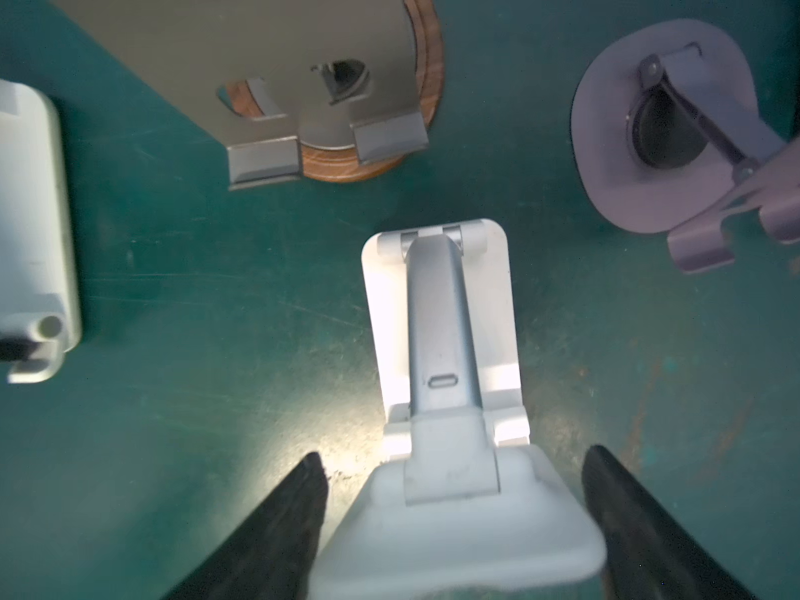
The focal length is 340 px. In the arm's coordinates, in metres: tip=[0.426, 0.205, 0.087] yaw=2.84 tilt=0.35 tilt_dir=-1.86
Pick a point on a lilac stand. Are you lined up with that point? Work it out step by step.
Lilac stand: pixel (656, 155)
Going straight down, the gripper lands at: (444, 467)
Gap right in the image ≈ 0.094 m
Gap up in the image ≈ 0.093 m
Image right, in the arm's axes = (cos(yaw), sin(yaw)) = (cos(2.84), sin(2.84)) = (-0.955, 0.297)
Image up, in the arm's axes = (-sin(yaw), cos(yaw)) = (-0.297, -0.955)
Move = gap right * image right + gap up * image up = 0.094 * (-0.955, 0.297) + 0.093 * (-0.297, -0.955) = (-0.117, -0.061) m
New position = tip + move = (0.426, 0.205) + (-0.117, -0.061) = (0.309, 0.144) m
Distance to move = sqrt((-0.117)^2 + (-0.061)^2) = 0.132 m
Lined up (within 0.02 m)? 0.132 >= 0.02, so no
